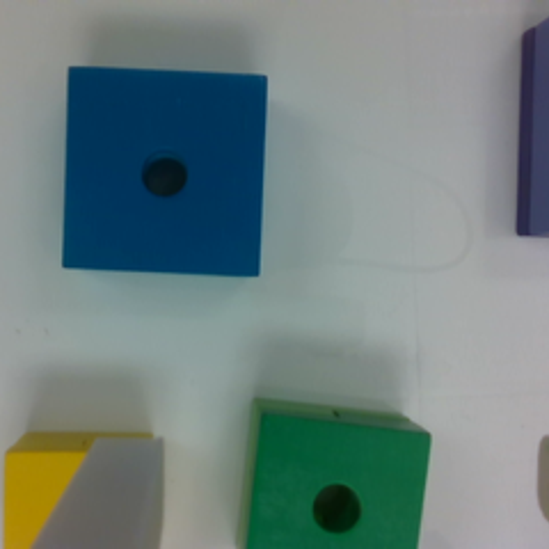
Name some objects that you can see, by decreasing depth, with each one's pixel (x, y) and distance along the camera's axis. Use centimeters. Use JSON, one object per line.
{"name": "blue cube", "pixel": [165, 170], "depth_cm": 25.1}
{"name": "green cube", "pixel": [316, 476], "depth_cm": 24.0}
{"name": "yellow block", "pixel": [40, 467], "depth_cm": 23.7}

